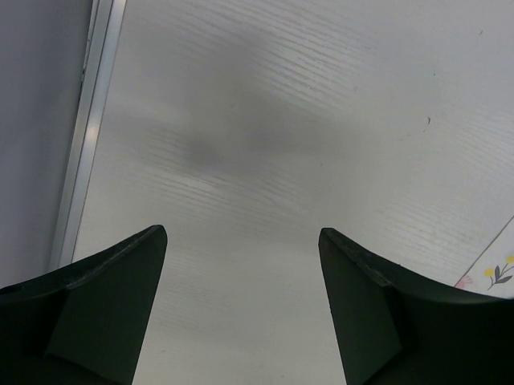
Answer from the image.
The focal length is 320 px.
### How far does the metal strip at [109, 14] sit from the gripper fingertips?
15 centimetres, roughly.

